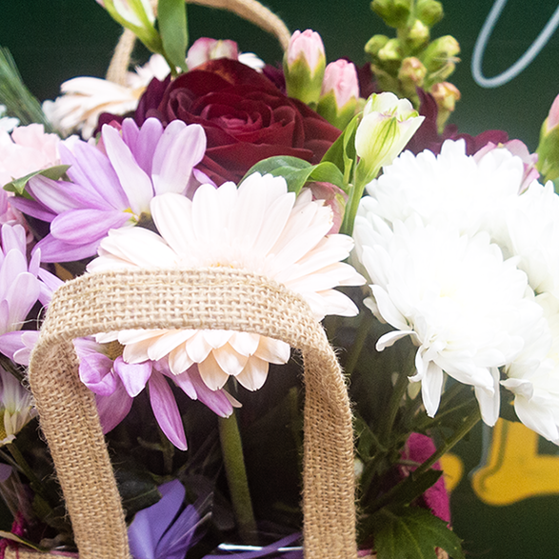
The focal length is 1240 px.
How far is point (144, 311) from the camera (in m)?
0.395
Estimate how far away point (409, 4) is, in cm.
52.8
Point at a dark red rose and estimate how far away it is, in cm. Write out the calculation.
Location: (238, 117)
Edges: (143, 93), (331, 143)
Size in the image = √((331 - 143)² + (143 - 93)²) = 195 px
Physical size ≈ 7.2 cm
Distance from the camera = focal length × physical size / size in the image = 1240 × 7.2 / 195 = 45.8 cm
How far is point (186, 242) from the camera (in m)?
0.420
